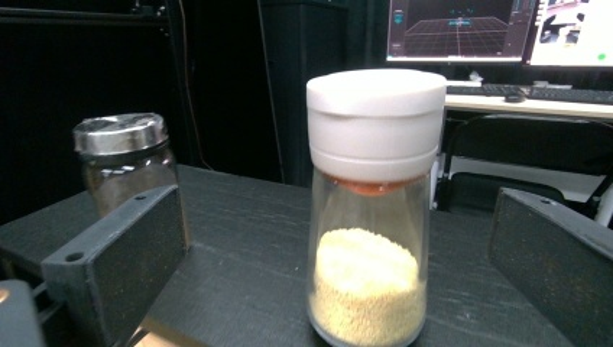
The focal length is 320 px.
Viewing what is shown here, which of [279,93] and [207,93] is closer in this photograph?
[207,93]

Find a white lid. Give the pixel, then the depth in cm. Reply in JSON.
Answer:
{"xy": [376, 125], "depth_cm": 12.0}

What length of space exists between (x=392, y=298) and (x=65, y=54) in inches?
51.03

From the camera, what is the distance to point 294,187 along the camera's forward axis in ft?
1.219

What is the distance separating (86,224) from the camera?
291 mm

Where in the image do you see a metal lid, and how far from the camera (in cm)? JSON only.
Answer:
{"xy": [123, 139], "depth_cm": 19.2}

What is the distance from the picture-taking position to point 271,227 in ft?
0.954

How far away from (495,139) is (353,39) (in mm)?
1327

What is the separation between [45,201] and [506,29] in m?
2.097

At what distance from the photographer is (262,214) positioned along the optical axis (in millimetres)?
313

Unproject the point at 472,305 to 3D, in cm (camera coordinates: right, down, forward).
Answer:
(10.8, 8.6, 20.3)

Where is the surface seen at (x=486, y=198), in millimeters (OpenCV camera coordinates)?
(706, 100, 1226)

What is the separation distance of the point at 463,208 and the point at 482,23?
99.4 cm

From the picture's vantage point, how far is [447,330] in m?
0.186

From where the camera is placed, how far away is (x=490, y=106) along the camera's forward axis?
1323 millimetres

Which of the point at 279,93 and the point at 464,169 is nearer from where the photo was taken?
the point at 464,169

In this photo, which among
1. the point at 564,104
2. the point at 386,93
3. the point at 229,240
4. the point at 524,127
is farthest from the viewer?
the point at 564,104

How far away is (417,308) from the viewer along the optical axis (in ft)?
0.533

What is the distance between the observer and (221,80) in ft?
4.640
